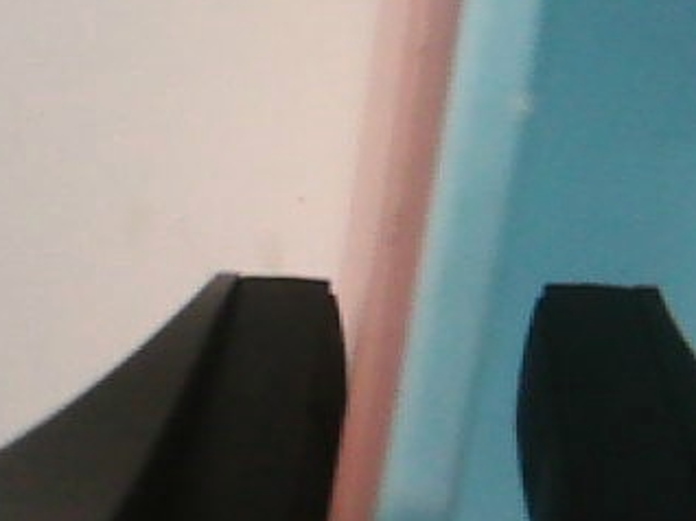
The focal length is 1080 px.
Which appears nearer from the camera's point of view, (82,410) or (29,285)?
(82,410)

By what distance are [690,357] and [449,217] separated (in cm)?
4.1

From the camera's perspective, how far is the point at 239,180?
0.239 metres

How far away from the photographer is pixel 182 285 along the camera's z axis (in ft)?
0.777

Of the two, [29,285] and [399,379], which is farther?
[29,285]

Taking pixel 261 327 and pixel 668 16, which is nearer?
pixel 261 327

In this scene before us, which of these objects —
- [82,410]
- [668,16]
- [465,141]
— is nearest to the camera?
[82,410]

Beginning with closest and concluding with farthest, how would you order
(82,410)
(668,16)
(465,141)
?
1. (82,410)
2. (465,141)
3. (668,16)

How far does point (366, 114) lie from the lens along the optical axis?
23.7 centimetres

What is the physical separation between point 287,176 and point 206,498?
158mm

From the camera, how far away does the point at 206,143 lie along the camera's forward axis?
236 mm

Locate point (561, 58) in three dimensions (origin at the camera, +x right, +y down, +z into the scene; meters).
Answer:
(0.044, -0.041, 0.218)

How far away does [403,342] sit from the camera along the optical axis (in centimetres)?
11.2

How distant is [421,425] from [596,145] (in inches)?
5.07

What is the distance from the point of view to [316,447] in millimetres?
95

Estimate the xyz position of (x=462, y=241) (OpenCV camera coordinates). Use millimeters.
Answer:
(16, -3, 151)

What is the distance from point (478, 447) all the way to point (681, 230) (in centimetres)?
6.3

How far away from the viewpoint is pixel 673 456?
3.46 inches

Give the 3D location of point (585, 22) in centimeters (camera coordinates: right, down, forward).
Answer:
(4.8, -4.8, 21.5)

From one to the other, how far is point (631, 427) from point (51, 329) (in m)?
0.174

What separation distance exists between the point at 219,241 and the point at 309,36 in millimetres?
49

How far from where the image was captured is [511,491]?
237 millimetres

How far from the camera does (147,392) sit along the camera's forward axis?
0.093 metres
